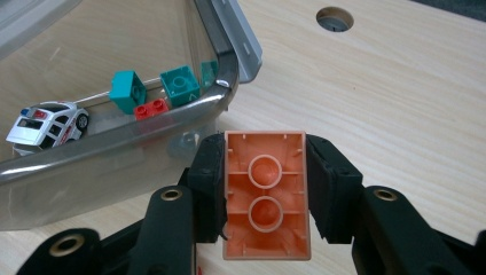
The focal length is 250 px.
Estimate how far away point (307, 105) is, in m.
0.27
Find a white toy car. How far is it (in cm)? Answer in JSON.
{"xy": [49, 125], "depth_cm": 21.8}
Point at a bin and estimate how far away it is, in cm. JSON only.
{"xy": [116, 155], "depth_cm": 11.6}
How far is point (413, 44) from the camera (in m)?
0.31
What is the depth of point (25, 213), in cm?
17.5
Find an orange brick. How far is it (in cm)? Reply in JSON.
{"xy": [266, 193], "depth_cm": 9.1}
